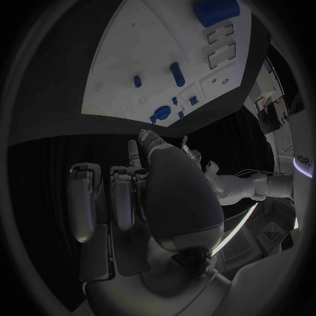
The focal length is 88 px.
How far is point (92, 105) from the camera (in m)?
0.16
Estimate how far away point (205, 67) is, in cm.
15.2
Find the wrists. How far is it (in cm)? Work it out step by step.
Position in the image: (159, 114)
Endpoints: (151, 119), (170, 109)
Size in the image = √((170 - 151)² + (119 - 109)²) = 21 px
Real size ≈ 7.6 cm
Distance = focal length × real size / size in the image = 88 × 7.6 / 21 = 31.8 cm
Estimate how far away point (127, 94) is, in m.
0.18
